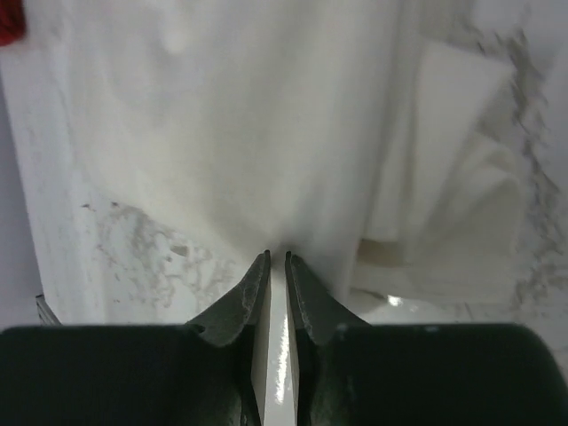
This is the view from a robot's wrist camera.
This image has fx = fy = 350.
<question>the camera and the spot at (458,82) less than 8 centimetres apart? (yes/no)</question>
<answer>no</answer>
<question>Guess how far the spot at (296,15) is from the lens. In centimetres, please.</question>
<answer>Its depth is about 13.3 centimetres.</answer>
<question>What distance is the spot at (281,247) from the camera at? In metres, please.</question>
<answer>Roughly 0.160 metres.</answer>
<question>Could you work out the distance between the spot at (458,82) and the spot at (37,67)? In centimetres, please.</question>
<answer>It comes to 46.5 centimetres.</answer>
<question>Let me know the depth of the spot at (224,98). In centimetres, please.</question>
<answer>Depth: 17.1 centimetres.</answer>
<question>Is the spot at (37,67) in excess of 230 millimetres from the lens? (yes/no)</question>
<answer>yes</answer>
